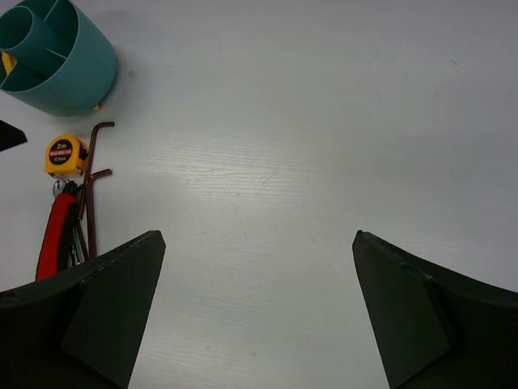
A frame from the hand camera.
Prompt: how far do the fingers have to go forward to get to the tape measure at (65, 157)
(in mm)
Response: 246 mm

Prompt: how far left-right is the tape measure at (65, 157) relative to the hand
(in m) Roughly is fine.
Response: 0.27 m left

